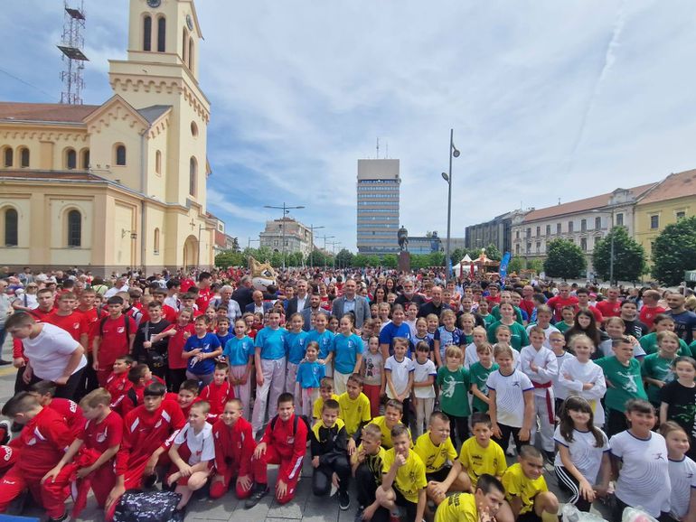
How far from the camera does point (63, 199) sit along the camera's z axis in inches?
859

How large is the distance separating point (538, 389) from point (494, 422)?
96 centimetres

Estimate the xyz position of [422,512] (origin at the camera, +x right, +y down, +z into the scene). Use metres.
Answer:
(0.69, 2.33, 3.10)

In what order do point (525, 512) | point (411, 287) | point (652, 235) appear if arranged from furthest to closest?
1. point (652, 235)
2. point (411, 287)
3. point (525, 512)

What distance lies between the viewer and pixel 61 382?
4.26 metres

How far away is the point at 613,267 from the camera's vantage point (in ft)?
114

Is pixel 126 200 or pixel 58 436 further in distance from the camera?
pixel 126 200

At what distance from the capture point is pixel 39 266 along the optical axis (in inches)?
865

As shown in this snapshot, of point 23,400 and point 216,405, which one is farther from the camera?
point 216,405

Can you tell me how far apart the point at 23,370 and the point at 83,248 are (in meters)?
21.6

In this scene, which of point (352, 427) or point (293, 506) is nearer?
point (293, 506)

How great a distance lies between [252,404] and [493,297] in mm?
6176

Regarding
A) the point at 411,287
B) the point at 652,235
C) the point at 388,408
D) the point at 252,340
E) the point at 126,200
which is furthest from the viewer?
the point at 652,235

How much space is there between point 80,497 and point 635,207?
6321cm

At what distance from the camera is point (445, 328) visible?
5.53m

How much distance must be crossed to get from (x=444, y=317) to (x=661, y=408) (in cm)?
273

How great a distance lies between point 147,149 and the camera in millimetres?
26000

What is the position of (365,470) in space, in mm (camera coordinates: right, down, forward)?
(184, 2191, 3490)

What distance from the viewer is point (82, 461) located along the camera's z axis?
3.44 metres

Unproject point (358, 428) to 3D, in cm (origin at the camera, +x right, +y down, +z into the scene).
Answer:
(14, 223, 446)

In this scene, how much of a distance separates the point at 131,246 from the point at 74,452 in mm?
25006

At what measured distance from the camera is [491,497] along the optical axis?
278 centimetres

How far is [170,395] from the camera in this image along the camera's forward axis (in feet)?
13.7
